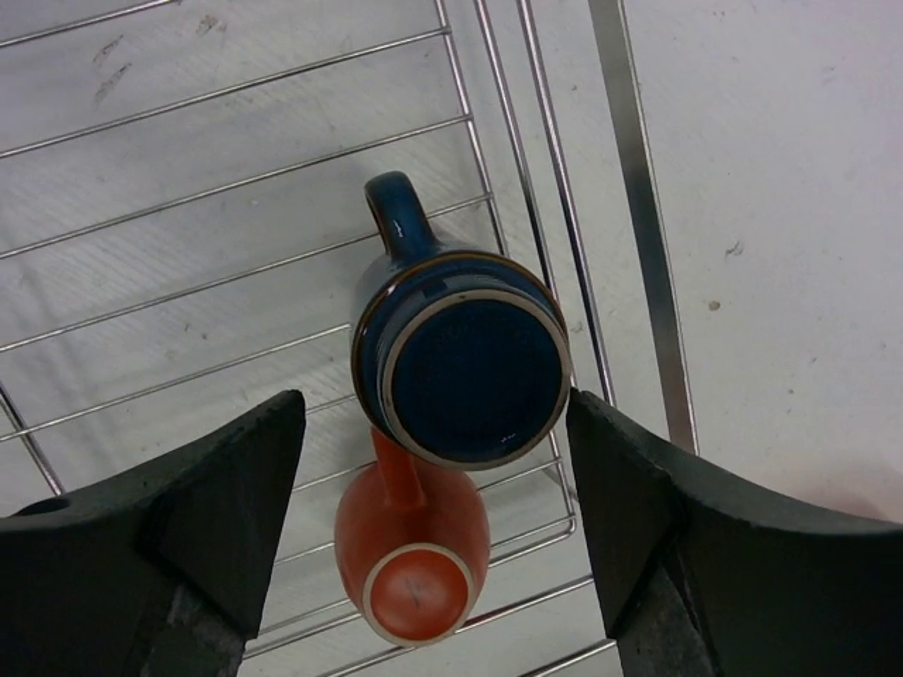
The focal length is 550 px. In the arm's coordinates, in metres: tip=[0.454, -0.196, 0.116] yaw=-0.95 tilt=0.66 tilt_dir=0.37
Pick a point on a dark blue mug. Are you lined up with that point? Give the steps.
Dark blue mug: pixel (464, 354)
Where the gripper would land if lowered vertically: (430, 433)
Gap right in the image ≈ 0.008 m
Gap up in the image ≈ 0.022 m
Image right, in the arm's axes = (cos(yaw), sin(yaw)) = (cos(-0.95), sin(-0.95)) = (0.582, -0.813)
Image up, in the arm's axes = (-sin(yaw), cos(yaw)) = (0.813, 0.582)
Move = gap right × image right + gap up × image up = 0.008 × (0.582, -0.813) + 0.022 × (0.813, 0.582) = (0.023, 0.006) m
New position = tip + move = (0.454, -0.196) + (0.023, 0.006) = (0.477, -0.190) m
Distance to move = √(0.023² + 0.006²) = 0.024 m
Lined up (within 0.02 m)? 0.024 ≥ 0.02, so no
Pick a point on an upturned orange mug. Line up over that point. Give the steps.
Upturned orange mug: pixel (409, 542)
Where the gripper would land if lowered vertically: (430, 433)
Gap right in the image ≈ -0.003 m
Gap up in the image ≈ -0.049 m
Image right, in the arm's axes = (cos(yaw), sin(yaw)) = (cos(-0.95), sin(-0.95)) = (0.582, -0.813)
Image up, in the arm's axes = (-sin(yaw), cos(yaw)) = (0.813, 0.582)
Move = gap right × image right + gap up × image up = -0.003 × (0.582, -0.813) + (-0.049) × (0.813, 0.582) = (-0.042, -0.026) m
New position = tip + move = (0.454, -0.196) + (-0.042, -0.026) = (0.412, -0.222) m
Distance to move = √((-0.042)² + (-0.026)²) = 0.049 m
Lined up to begin with (within 0.02 m)? 0.049 ≥ 0.02, so no
